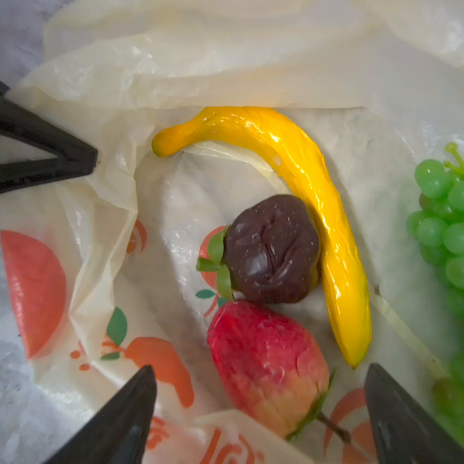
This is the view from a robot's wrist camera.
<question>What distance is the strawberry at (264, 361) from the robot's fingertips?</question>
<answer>2.6 cm.</answer>
